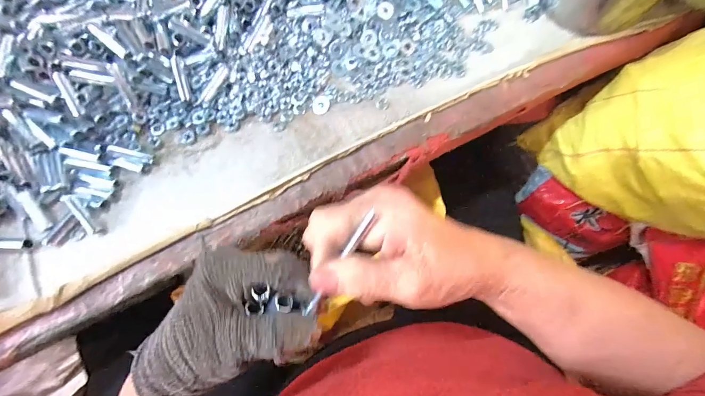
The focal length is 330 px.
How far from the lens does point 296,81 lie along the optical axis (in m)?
0.36

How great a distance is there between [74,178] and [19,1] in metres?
0.19

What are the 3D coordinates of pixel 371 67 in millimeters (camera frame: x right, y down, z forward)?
(22, -146, 366)

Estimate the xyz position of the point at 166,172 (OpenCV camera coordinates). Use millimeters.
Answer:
(-196, -27, 344)

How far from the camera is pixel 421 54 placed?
371mm

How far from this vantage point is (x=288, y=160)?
345mm

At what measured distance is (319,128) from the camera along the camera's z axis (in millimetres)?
354

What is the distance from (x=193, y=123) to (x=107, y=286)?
181mm

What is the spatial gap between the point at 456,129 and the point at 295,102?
179 millimetres

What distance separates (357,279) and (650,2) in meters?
0.41

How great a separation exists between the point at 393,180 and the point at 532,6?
0.26 metres

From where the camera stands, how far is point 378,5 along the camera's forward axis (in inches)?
14.50

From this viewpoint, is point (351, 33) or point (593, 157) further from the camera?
point (593, 157)

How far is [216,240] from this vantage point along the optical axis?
33.0 centimetres

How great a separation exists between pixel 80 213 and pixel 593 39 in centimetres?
56.8

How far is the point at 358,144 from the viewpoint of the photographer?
1.138ft

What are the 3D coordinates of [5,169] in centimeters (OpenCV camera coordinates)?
(-33.7, -2.8, 31.7)

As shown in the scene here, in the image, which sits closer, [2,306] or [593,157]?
[2,306]

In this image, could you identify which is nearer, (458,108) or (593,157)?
(458,108)

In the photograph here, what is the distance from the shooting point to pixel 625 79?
39.1cm

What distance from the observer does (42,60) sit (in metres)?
0.31
